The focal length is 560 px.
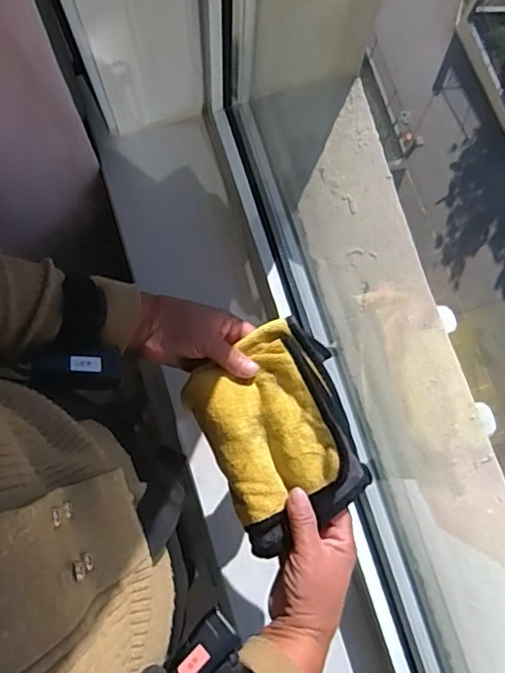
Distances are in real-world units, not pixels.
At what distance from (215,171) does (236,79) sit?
10.4 cm

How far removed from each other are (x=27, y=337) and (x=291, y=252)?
1.065 ft

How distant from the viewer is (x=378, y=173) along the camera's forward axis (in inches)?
28.93

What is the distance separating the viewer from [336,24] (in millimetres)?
617

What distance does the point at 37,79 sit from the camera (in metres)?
0.59

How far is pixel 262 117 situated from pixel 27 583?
589mm

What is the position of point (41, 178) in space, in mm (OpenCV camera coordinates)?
(-263, -197, 693)

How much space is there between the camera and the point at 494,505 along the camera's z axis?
0.67 metres

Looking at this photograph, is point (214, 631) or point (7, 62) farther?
point (7, 62)

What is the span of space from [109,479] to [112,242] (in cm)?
49.9

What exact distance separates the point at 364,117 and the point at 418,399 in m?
0.42

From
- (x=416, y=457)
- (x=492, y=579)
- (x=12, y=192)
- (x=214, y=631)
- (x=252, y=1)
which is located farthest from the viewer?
(x=12, y=192)

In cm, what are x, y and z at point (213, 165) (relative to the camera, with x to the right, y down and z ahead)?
(-4.8, -20.7, 67.7)

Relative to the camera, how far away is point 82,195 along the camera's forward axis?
71.8 centimetres

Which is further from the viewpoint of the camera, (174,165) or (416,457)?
(174,165)

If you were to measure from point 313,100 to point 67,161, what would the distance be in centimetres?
31.6

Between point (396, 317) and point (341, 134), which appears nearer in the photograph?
point (396, 317)

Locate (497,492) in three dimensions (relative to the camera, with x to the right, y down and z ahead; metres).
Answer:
(0.285, 0.182, 0.671)

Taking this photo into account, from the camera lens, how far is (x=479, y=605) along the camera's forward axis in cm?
64.0

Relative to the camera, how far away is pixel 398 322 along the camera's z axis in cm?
51.0

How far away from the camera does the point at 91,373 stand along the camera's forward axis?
0.44 meters

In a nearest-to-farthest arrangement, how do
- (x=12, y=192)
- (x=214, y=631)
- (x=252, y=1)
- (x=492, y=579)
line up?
(x=214, y=631) → (x=252, y=1) → (x=492, y=579) → (x=12, y=192)

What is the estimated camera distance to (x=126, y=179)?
697mm
